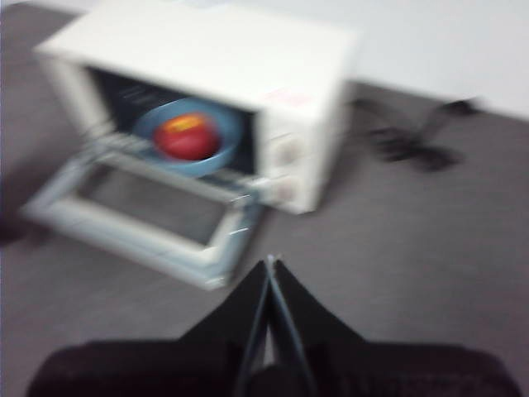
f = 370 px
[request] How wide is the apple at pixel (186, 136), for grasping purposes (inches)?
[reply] Around 3.0 inches across.
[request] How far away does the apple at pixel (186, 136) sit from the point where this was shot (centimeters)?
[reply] It's 45.5 centimeters away.
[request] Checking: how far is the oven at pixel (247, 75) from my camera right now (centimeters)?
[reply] The oven at pixel (247, 75) sits about 43.9 centimeters away.
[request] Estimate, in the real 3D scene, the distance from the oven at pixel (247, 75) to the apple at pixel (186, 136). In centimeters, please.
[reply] About 10.4 centimeters.
